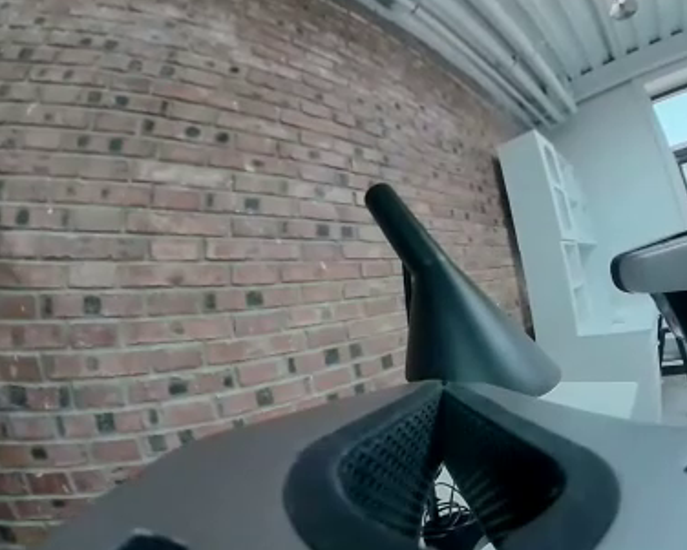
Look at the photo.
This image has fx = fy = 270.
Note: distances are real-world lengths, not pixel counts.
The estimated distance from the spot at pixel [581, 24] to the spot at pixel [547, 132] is 108.5 cm.
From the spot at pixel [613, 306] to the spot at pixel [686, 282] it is 254.3 cm.
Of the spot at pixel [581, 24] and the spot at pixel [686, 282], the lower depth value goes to the spot at pixel [686, 282].
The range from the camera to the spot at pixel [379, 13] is 109.9 cm.
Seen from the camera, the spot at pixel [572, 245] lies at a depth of 117.8 cm.
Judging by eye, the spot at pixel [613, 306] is 159.8 cm from the camera.
